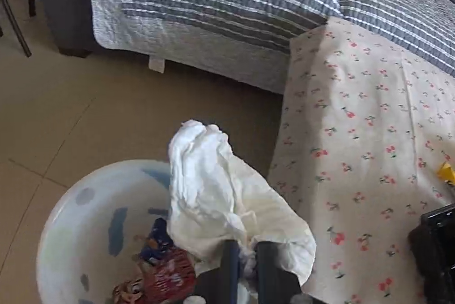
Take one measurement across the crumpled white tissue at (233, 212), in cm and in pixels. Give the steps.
True span ≈ 4.8 cm
Edge pixels: (189, 252), (267, 182)
Span in pixels = √((267 − 189)² + (252 − 182)²) = 105 px
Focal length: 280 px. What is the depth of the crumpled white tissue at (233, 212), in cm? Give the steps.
Depth = focal length × true span / span in pixels = 280 × 4.8 / 105 = 12.8 cm
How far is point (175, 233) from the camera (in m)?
0.119
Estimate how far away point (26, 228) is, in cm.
45.1
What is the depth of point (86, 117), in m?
0.600
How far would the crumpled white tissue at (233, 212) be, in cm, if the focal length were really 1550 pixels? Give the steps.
Depth = focal length × true span / span in pixels = 1550 × 4.8 / 105 = 70.9 cm
